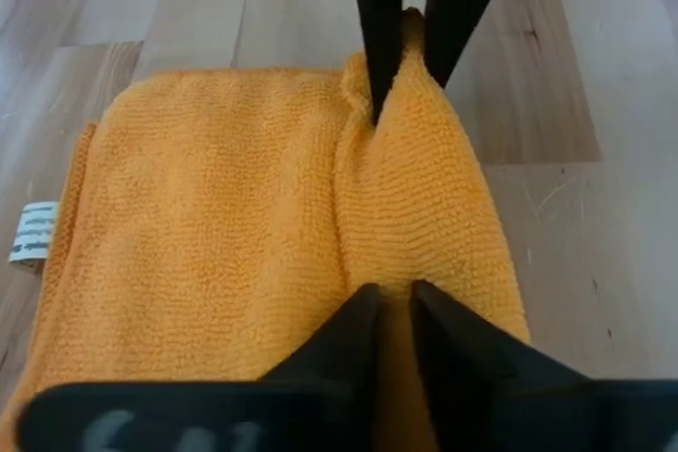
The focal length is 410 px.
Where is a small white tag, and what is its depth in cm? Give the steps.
Position in the image: (35, 235)
Endpoints: (25, 266), (43, 201)
Size in the image = sqrt((43 - 25)^2 + (266 - 201)^2) = 67 px
Physical size ≈ 2.1 cm
Distance = focal length * physical size / size in the image = 410 * 2.1 / 67 = 12.9 cm
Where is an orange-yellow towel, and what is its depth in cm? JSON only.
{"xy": [227, 215], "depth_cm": 11.9}
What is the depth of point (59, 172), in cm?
14.7
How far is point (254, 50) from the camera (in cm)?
16.0
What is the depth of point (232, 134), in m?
0.130
